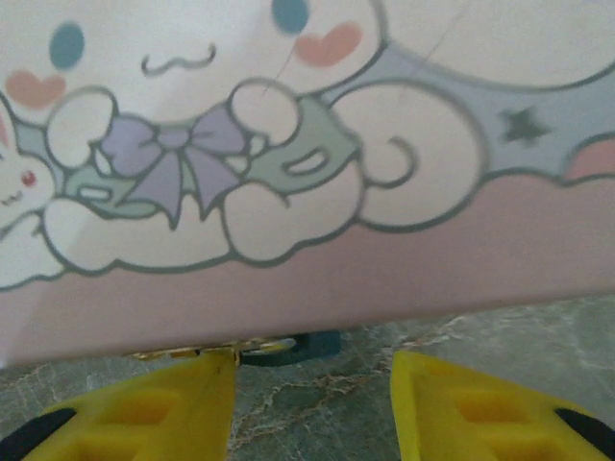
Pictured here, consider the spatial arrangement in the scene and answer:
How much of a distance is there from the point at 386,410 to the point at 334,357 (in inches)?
0.84

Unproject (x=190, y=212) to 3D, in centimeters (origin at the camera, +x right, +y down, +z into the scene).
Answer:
(-1.6, -0.2, 5.0)

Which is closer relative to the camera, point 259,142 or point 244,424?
point 259,142

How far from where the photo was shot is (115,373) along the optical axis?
0.393 ft

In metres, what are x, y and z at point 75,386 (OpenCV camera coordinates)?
(-0.076, 0.051, 0.120)

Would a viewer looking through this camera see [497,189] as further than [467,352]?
No

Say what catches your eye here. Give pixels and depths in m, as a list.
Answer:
- tin (307, 144): 0.051 m
- small dark teal padlock (307, 347): 0.111 m

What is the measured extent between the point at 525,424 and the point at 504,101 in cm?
5.0

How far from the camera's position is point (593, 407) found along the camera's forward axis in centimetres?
10.7

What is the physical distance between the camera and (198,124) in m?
0.05

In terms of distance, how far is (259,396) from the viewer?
115 mm

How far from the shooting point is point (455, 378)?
0.07 m

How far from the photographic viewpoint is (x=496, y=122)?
49mm

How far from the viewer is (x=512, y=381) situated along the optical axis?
11.0cm

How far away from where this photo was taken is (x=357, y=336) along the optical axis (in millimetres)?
116

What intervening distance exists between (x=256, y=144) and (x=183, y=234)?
0.02 meters

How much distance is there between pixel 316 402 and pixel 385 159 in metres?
0.09

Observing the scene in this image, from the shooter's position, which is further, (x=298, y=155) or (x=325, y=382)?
(x=325, y=382)
